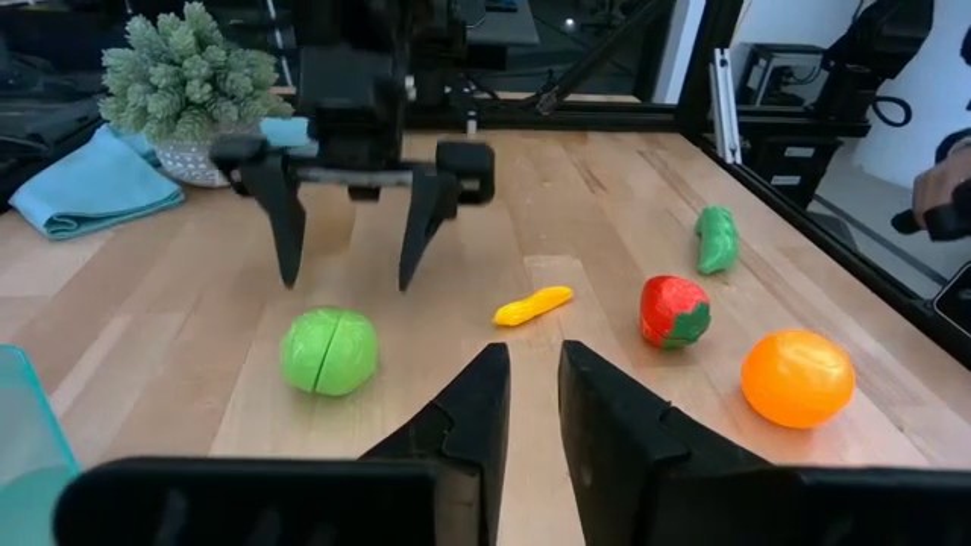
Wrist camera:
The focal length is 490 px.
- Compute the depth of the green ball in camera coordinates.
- 10.2 in
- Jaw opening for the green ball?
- 2.0 in
